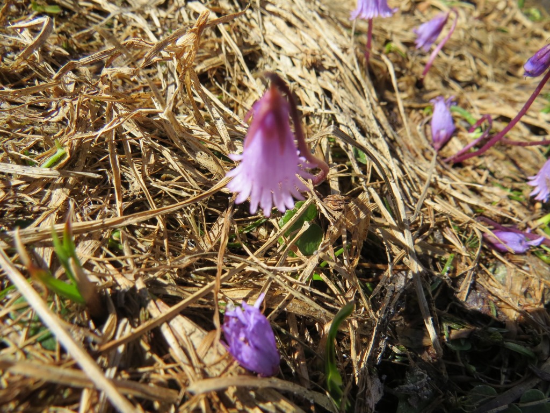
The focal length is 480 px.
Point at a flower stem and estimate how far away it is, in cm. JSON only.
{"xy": [298, 130], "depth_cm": 5.7}
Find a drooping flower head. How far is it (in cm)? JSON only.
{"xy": [269, 159], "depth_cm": 5.4}
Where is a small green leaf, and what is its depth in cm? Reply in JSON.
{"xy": [60, 287], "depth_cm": 5.1}
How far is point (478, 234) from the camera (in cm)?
7.7
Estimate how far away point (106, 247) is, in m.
0.061
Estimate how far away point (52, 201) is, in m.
0.063
